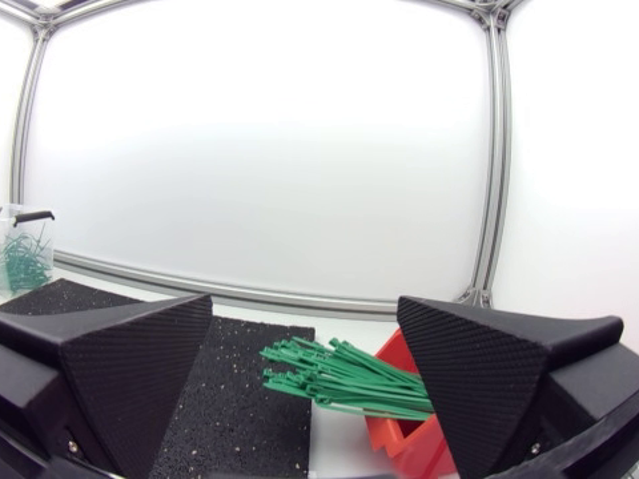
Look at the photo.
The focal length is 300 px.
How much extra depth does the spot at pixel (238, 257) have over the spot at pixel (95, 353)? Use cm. It's 59.6 centimeters deeper.
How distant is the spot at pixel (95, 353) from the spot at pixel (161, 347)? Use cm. About 2.6 centimeters.
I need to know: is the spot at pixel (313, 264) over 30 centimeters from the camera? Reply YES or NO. YES
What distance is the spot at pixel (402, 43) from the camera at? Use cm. 55.4 centimeters.
